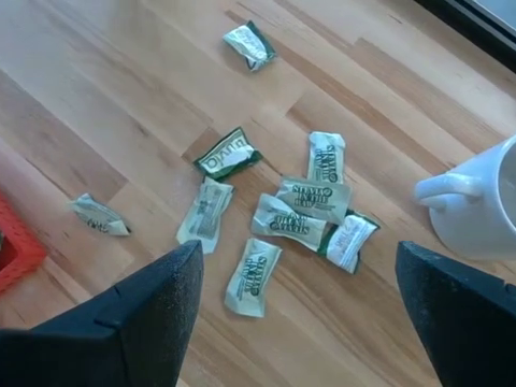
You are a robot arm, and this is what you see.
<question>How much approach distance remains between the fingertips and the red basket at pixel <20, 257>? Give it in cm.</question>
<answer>11.4 cm</answer>
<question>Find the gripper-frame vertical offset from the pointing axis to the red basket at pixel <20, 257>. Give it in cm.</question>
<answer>7.0 cm down</answer>
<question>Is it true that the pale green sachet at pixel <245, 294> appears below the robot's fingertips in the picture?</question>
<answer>yes</answer>
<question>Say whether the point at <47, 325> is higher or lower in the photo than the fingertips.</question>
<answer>lower</answer>
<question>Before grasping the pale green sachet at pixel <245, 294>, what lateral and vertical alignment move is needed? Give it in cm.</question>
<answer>3.1 cm to the left, 11.7 cm down</answer>
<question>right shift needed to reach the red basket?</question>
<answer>no</answer>
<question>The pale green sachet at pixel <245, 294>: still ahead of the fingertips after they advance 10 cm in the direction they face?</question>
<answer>yes</answer>
